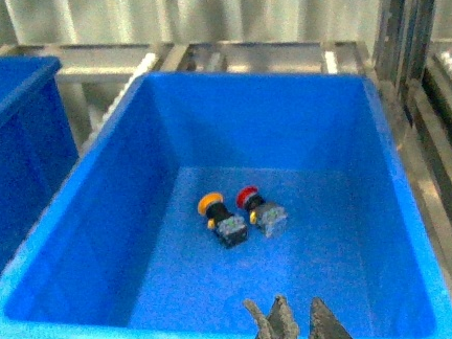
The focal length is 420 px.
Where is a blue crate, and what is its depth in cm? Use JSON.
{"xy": [120, 296], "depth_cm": 49.6}
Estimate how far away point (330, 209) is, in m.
0.624
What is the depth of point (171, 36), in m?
1.237
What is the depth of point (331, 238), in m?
0.580
